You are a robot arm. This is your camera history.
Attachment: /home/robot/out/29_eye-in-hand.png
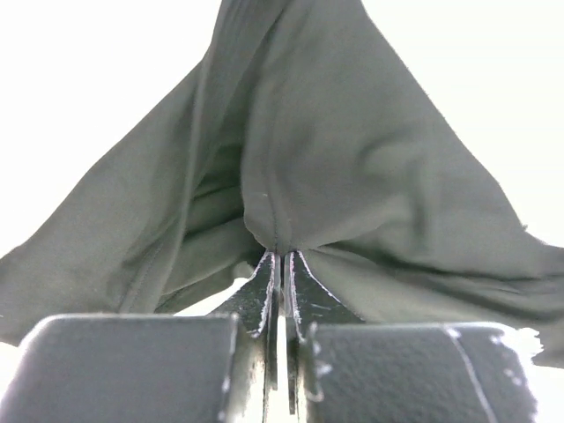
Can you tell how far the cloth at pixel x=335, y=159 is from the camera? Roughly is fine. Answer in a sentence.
That's 22 cm.
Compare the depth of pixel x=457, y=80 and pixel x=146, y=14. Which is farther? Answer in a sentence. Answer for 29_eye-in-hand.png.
Pixel x=457, y=80, it's more distant.
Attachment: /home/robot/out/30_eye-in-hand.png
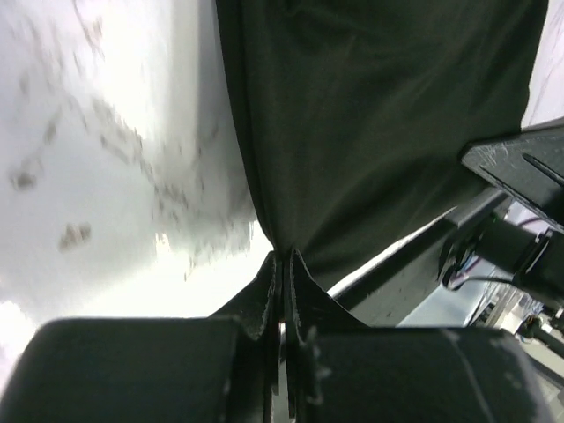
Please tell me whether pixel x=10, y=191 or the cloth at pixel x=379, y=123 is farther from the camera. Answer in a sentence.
The more distant is the cloth at pixel x=379, y=123.
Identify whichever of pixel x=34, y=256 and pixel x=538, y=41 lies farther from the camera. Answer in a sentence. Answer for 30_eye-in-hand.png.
I think pixel x=538, y=41.
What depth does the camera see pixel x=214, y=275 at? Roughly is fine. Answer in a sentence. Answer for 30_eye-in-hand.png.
It's roughly 17 cm from the lens.
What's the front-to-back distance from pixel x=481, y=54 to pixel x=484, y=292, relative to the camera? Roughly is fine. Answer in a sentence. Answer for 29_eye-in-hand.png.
Pixel x=484, y=292 sits 5 cm further back.
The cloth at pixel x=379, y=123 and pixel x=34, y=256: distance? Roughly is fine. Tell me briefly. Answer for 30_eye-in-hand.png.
About 16 cm, straight-line.
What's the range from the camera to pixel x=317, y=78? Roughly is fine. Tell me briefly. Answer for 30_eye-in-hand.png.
Somewhere near 15 cm.
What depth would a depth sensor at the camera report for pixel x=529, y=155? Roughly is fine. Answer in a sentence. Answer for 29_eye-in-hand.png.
The depth is 29 cm.
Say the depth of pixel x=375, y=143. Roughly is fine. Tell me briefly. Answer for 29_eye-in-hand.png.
Close to 22 cm.
